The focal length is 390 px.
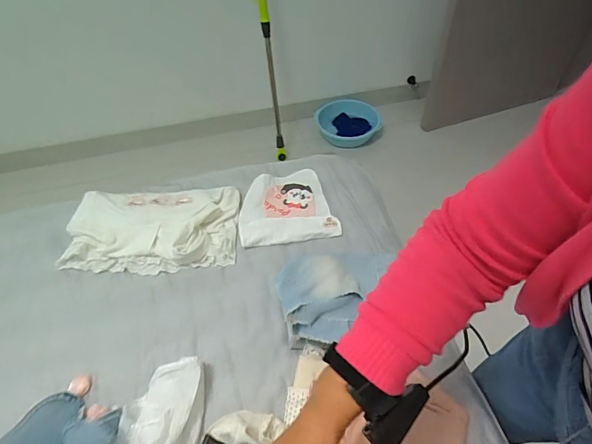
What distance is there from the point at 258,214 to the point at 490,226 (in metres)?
0.659

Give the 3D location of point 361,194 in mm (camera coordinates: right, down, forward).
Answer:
(167, -70, 990)

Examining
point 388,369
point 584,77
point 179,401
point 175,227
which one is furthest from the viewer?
point 175,227

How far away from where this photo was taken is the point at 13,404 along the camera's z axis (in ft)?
2.298

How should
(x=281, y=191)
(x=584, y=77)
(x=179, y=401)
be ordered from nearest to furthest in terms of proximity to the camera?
(x=584, y=77) → (x=179, y=401) → (x=281, y=191)

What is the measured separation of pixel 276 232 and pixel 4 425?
59.1 centimetres

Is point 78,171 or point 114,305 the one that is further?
point 78,171

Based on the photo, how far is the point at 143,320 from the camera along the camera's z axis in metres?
0.783

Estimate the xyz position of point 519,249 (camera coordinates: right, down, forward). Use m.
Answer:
(0.180, 0.022, 0.307)

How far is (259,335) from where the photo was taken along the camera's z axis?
0.767 metres

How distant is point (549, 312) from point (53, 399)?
0.748 meters

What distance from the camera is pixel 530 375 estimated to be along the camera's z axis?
1.779ft

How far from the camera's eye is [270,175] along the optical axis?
1.007m

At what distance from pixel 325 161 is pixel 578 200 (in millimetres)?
838

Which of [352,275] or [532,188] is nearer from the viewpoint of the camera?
[532,188]

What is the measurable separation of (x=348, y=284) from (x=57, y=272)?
63.2 cm

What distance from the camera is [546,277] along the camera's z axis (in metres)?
0.300

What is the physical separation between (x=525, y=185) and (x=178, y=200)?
2.645 feet

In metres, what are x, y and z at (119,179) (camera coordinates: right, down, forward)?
(-0.935, -0.229, 2.120)

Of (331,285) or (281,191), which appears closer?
(331,285)

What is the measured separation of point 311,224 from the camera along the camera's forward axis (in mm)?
925

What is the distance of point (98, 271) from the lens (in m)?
0.864

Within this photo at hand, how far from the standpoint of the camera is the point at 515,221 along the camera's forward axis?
11.65 inches
